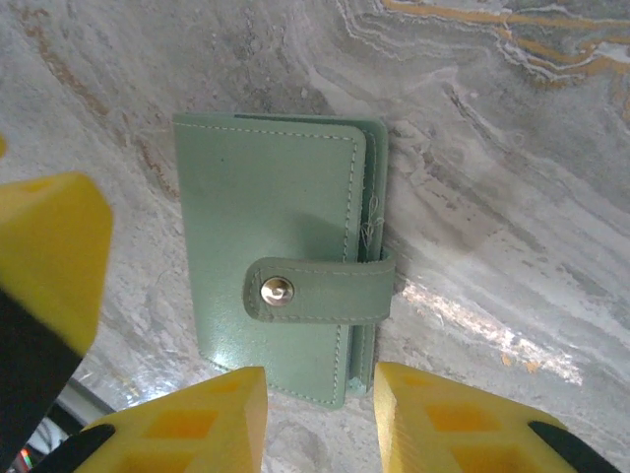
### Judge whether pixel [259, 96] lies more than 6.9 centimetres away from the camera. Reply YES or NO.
YES

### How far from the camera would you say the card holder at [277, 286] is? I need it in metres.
0.116 metres

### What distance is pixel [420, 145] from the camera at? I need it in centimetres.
11.7 centimetres

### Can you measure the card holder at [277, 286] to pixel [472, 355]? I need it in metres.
0.071 metres

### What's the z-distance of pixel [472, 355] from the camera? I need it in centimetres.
13.0 centimetres

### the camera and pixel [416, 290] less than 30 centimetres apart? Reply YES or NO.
YES

